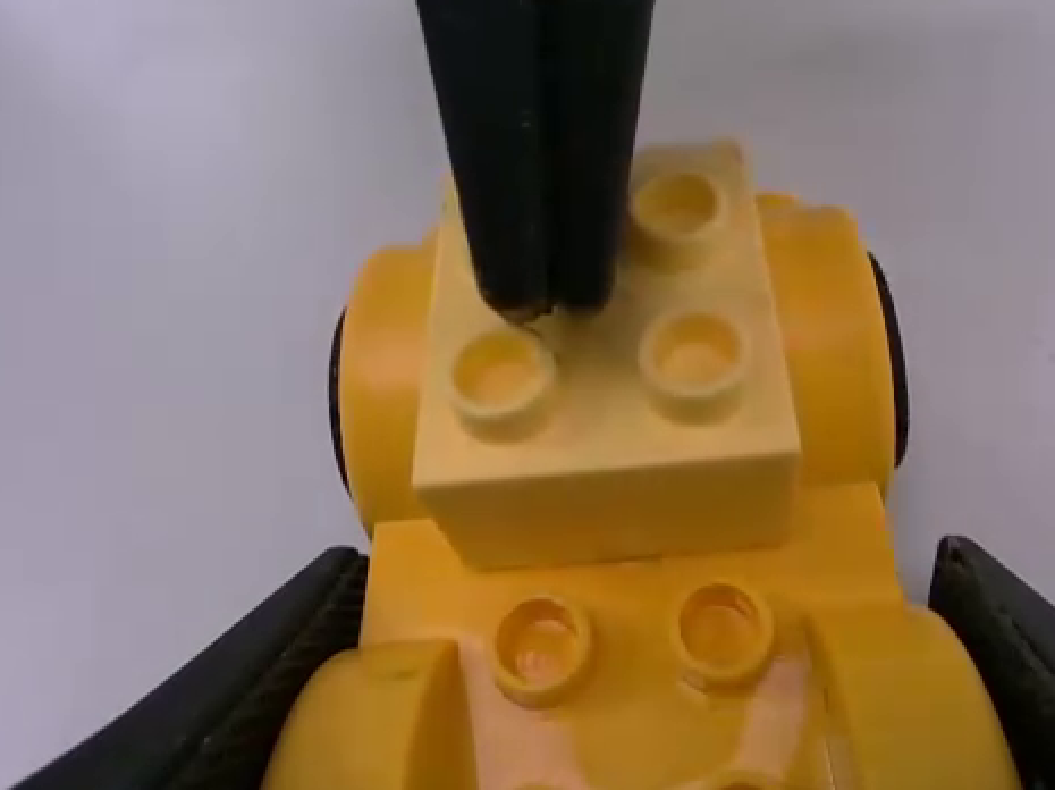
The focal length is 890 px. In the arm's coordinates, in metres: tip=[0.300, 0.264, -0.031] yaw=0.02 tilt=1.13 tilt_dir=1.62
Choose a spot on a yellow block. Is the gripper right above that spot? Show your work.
Yellow block: at (627, 430)
Going straight down, the gripper lands at: (649, 595)
Error right in the image ≈ 0.000 m
Error up in the image ≈ 0.003 m
Image right, in the arm's axes = (cos(yaw), sin(yaw)) = (cos(0.02), sin(0.02)) = (1.000, 0.020)
Image up, in the arm's axes = (-sin(yaw), cos(yaw)) = (-0.020, 1.000)
Move = error right × image right + error up × image up = 0.000 × (1.000, 0.020) + 0.003 × (-0.020, 1.000) = (0.000, 0.003) m
Goal = tip + move = (0.300, 0.264) + (0.000, 0.003) = (0.300, 0.267) m
Length of the move = √(0.000² + 0.003²) = 0.003 m
Lined up (within 0.02 m)? 0.003 < 0.02, so yes
